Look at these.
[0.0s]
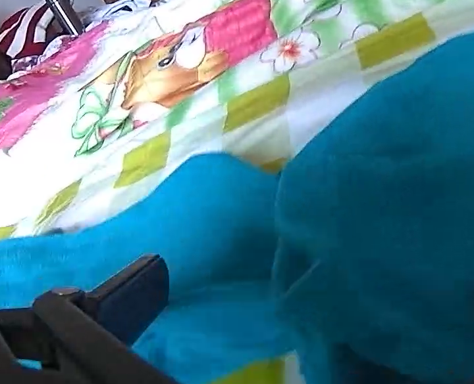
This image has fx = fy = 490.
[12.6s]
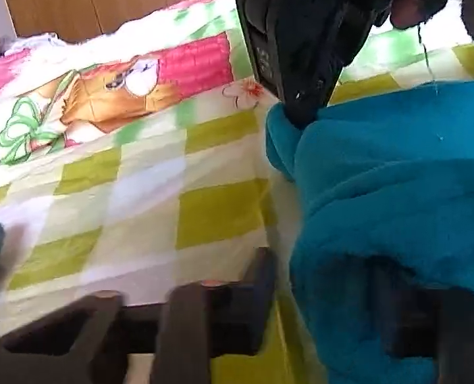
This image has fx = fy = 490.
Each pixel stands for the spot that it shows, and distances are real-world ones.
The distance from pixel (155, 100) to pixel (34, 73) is 57.0 cm.
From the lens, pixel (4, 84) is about 93.6 cm away.
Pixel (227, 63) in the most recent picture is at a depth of 47.6 cm.
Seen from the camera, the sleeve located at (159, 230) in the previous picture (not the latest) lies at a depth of 25.5 cm.
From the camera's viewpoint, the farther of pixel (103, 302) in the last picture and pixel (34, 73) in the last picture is pixel (34, 73) in the last picture.
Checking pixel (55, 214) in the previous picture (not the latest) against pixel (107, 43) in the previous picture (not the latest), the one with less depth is pixel (55, 214) in the previous picture (not the latest).
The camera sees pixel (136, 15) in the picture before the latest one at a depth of 103.1 cm.
